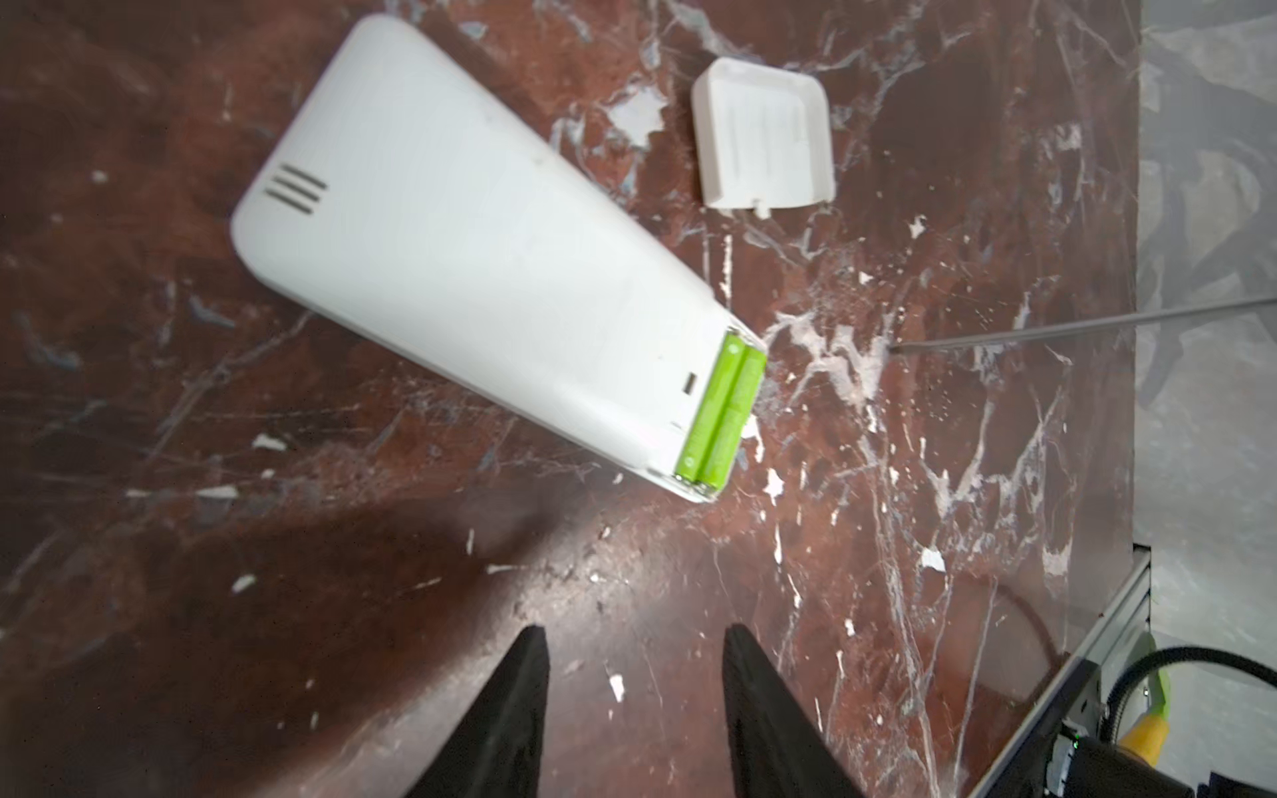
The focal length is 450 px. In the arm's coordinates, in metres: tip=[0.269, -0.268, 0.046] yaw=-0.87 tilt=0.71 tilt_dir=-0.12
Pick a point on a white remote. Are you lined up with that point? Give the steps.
White remote: pixel (469, 255)
Going straight down, the gripper lands at: (563, 595)
Offset right in the image ≈ -0.029 m
Offset up in the image ≈ 0.078 m
Image right, in the arm's axes = (cos(yaw), sin(yaw)) = (cos(-0.87), sin(-0.87)) = (0.645, -0.764)
Image up, in the arm's axes = (-sin(yaw), cos(yaw)) = (0.764, 0.645)
Move = offset right · image right + offset up · image up = -0.029 · (0.645, -0.764) + 0.078 · (0.764, 0.645) = (0.041, 0.072) m
Target = tip + move = (0.269, -0.268) + (0.041, 0.072) = (0.310, -0.196) m
Length of the move = √(0.041² + 0.072²) = 0.083 m
Lined up (within 0.02 m)? 0.083 ≥ 0.02, so no
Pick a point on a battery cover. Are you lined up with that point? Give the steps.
Battery cover: pixel (763, 135)
Going straight down, the gripper lands at: (563, 595)
Offset right in the image ≈ 0.064 m
Offset up in the image ≈ 0.130 m
Image right, in the arm's axes = (cos(yaw), sin(yaw)) = (cos(-0.87), sin(-0.87)) = (0.645, -0.764)
Image up, in the arm's axes = (-sin(yaw), cos(yaw)) = (0.764, 0.645)
Move = offset right · image right + offset up · image up = 0.064 · (0.645, -0.764) + 0.130 · (0.764, 0.645) = (0.141, 0.035) m
Target = tip + move = (0.269, -0.268) + (0.141, 0.035) = (0.410, -0.233) m
Length of the move = √(0.141² + 0.035²) = 0.145 m
Lined up (within 0.02 m)? 0.145 ≥ 0.02, so no
